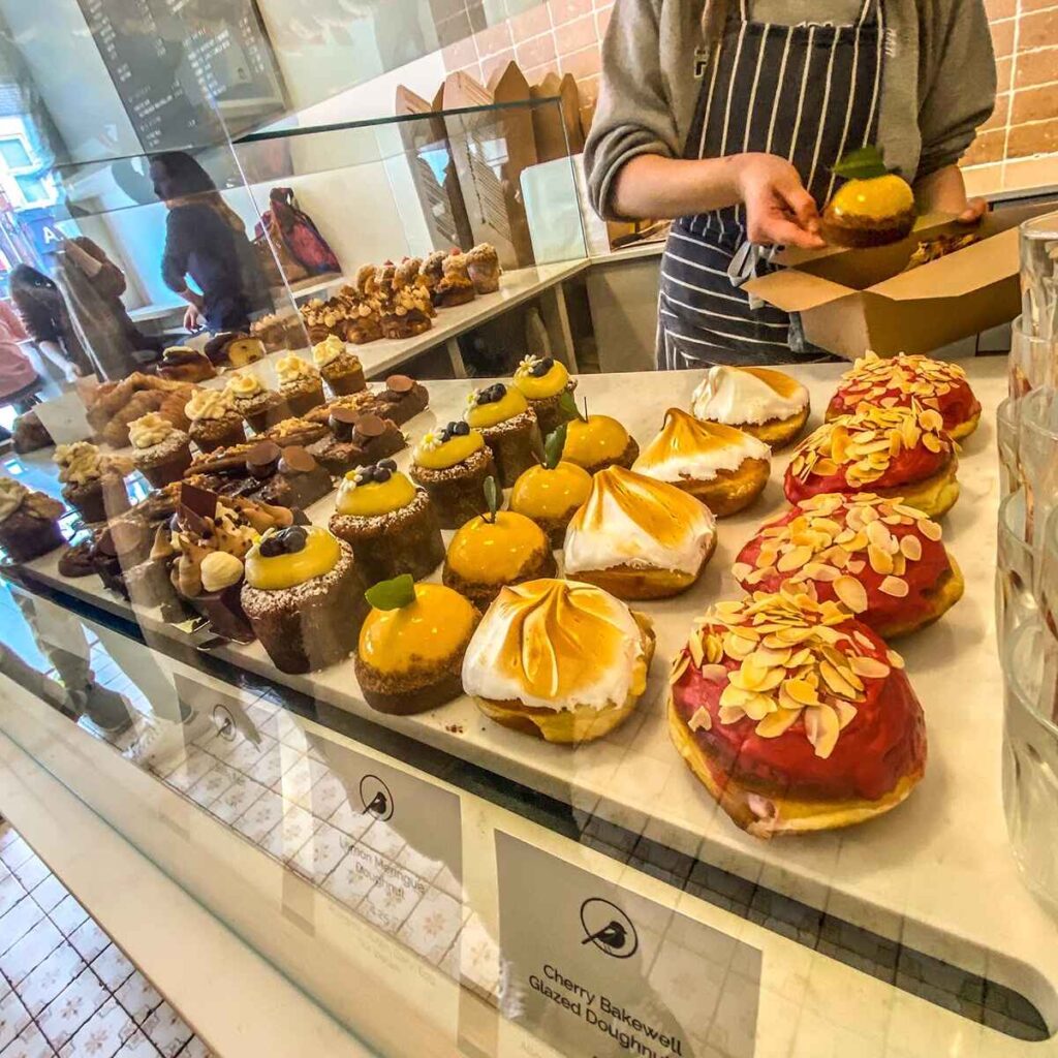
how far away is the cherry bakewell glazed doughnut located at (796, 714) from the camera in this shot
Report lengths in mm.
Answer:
about 333 mm
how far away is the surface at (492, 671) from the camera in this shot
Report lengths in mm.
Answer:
about 404 mm
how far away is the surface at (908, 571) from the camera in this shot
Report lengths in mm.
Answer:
about 397 mm
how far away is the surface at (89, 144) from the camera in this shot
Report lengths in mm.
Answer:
about 454 mm
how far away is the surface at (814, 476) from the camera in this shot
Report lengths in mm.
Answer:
about 478 mm
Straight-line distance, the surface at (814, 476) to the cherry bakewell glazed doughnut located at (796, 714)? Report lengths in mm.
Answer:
about 179 mm
